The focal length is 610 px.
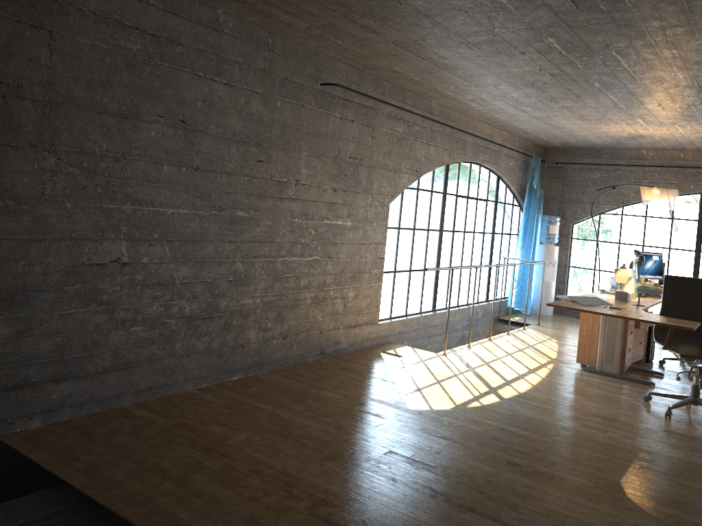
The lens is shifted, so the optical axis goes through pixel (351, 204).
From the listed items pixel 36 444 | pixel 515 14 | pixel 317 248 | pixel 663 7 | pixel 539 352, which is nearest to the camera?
pixel 36 444

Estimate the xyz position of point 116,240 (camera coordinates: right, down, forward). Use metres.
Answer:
(-1.35, 0.21, 3.49)

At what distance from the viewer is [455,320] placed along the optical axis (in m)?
7.27

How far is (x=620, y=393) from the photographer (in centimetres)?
496

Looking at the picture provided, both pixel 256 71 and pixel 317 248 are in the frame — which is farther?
pixel 317 248

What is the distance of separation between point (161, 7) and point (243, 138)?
3.35 ft

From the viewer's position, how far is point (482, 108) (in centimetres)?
657

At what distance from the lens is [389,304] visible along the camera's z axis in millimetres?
20432

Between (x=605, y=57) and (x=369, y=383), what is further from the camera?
(x=369, y=383)

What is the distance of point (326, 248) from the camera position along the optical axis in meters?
5.11

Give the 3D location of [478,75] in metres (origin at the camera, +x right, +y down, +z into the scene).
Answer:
(1.07, -1.08, 5.09)

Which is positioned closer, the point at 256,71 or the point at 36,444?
the point at 36,444

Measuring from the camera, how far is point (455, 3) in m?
3.43

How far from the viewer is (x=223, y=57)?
13.3 feet

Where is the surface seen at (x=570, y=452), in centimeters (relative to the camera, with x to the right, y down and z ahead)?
(129, 145, 354)

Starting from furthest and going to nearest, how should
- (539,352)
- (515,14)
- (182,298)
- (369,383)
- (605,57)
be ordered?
(539,352) > (369,383) > (605,57) > (182,298) > (515,14)

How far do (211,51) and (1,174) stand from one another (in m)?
1.54

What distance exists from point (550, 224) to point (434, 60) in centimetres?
502

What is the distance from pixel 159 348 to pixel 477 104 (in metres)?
4.11

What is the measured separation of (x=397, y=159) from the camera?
19.5 feet

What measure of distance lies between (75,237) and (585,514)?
2.91 metres

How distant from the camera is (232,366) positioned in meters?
4.32

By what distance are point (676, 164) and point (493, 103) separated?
372 cm
